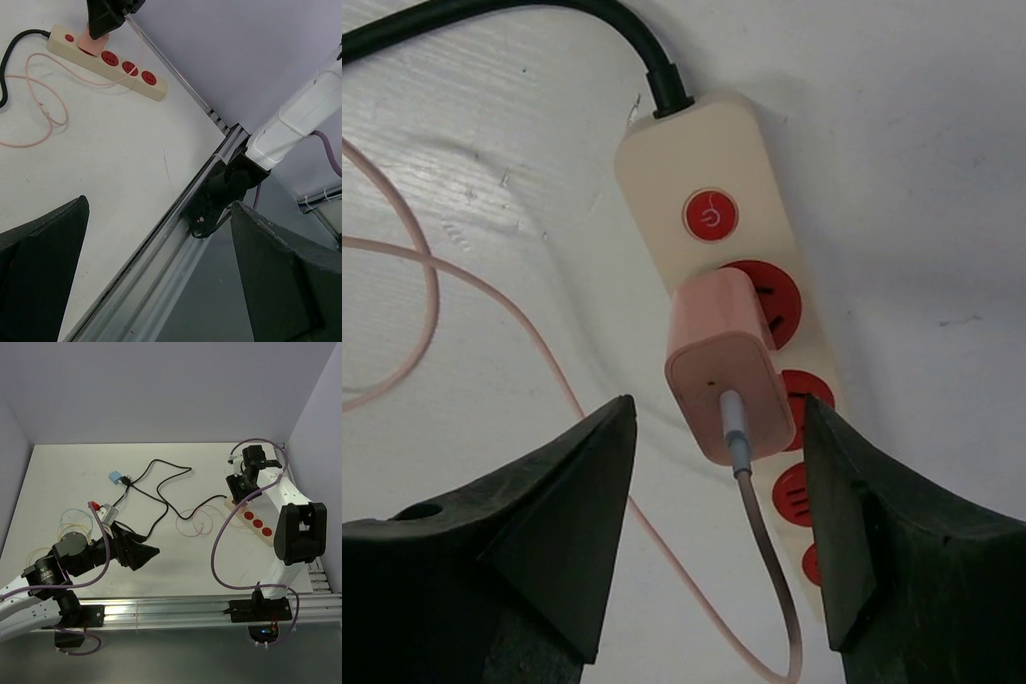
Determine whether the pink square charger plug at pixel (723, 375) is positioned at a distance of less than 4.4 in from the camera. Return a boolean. False
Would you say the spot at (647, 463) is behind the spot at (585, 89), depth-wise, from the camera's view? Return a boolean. True
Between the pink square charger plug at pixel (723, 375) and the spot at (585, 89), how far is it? About 4.2 in
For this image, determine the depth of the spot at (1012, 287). About 8.4 in
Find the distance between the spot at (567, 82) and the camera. About 7.2 in
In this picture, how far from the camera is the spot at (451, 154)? About 7.7 in
